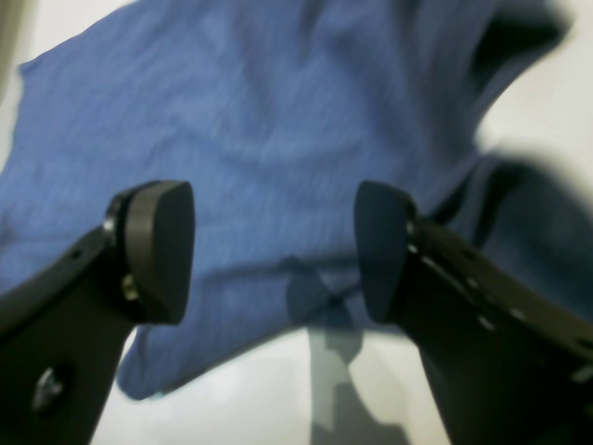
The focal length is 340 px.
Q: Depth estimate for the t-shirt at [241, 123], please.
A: 0.254 m
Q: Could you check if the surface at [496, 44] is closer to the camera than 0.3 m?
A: Yes
